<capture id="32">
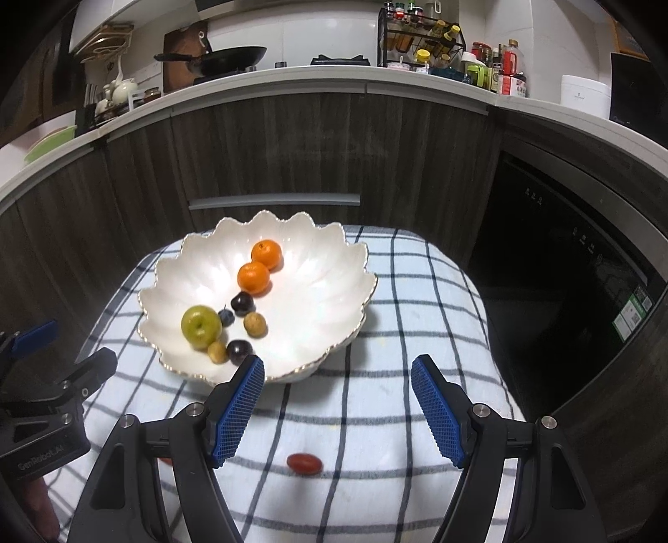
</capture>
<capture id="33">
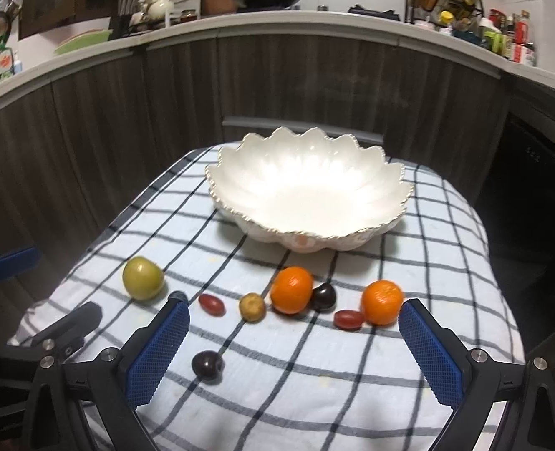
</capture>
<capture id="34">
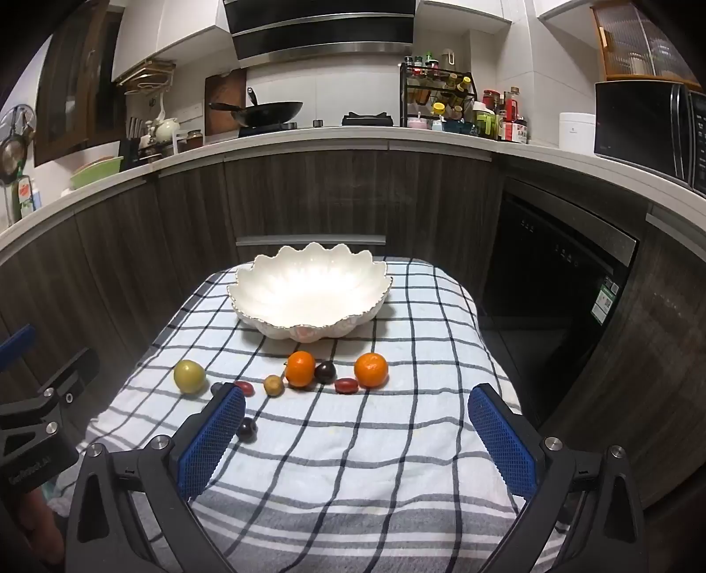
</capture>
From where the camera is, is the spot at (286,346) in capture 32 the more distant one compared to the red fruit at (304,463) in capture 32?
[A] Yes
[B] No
[A] Yes
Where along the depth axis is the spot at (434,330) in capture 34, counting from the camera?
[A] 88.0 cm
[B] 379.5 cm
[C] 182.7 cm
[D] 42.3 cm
[D] 42.3 cm
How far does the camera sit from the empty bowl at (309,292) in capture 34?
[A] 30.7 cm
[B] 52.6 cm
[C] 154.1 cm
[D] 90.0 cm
[B] 52.6 cm
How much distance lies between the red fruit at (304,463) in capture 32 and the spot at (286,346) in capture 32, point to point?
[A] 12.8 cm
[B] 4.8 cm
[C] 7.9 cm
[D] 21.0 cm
[A] 12.8 cm
